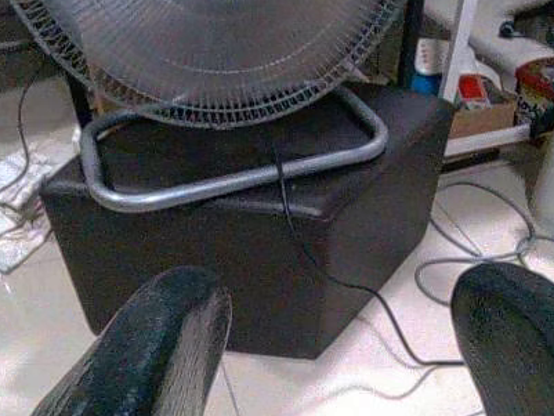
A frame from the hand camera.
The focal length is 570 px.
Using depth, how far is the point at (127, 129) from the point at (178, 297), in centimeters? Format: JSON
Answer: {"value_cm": 81.5}
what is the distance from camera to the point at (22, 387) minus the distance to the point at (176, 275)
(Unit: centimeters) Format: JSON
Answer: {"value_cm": 80.7}
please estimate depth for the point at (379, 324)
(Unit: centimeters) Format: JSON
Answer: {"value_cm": 98.5}
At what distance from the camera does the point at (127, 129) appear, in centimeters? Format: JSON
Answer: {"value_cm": 86.0}
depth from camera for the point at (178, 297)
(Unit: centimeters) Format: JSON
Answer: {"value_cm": 8.2}
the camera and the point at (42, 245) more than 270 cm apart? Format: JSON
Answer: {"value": false}
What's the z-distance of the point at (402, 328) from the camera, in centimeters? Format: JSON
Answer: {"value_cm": 97.6}
